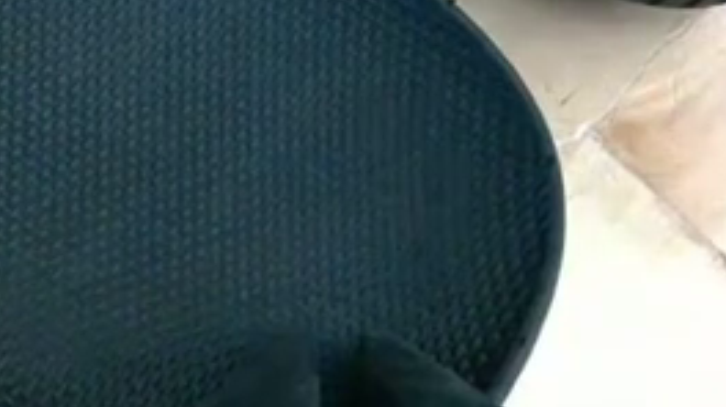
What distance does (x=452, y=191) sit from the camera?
123mm

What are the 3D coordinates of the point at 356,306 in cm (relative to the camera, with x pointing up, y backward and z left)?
(-1.3, -11.5, 0.1)

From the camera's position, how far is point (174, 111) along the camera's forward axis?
0.370 feet

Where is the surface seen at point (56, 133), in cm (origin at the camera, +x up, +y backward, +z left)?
(0.9, -10.7, 3.8)

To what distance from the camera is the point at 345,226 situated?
0.383 ft

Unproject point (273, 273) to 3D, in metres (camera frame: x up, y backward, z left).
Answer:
(-0.009, -0.112, 0.012)

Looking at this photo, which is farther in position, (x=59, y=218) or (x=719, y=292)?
(x=719, y=292)

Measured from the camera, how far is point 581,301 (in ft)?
0.473

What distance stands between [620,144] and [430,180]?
43 millimetres

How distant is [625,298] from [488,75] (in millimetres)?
44

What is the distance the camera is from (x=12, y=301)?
0.100 meters

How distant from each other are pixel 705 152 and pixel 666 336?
3.2cm

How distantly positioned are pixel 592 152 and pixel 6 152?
0.092 metres

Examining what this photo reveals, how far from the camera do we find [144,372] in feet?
0.342

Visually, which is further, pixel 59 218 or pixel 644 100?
pixel 644 100

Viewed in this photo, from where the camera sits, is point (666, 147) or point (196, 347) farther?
point (666, 147)

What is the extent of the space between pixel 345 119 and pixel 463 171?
18 mm

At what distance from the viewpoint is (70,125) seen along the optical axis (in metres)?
0.107

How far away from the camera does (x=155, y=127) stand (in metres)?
0.111

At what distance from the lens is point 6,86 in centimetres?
10.6
